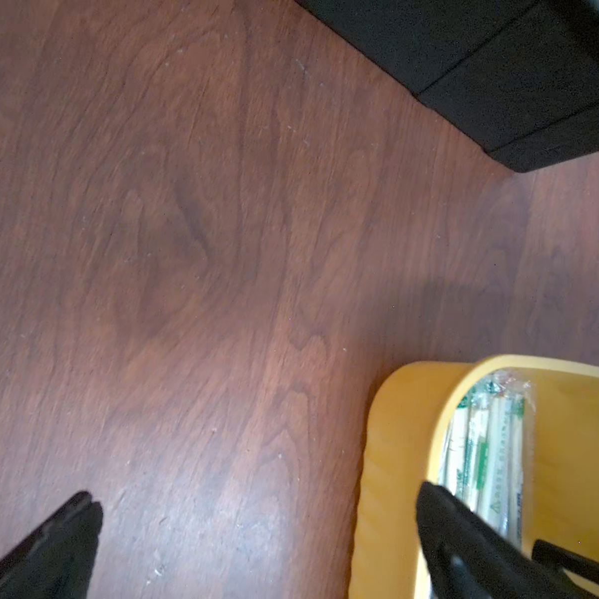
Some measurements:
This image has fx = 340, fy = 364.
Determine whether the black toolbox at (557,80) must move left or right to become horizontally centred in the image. Left
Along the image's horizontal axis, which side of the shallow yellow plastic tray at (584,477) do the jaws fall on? Left
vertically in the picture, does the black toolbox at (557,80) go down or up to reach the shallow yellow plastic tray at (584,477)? Down
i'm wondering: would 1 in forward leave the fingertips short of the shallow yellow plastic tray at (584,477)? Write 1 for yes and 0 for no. 1
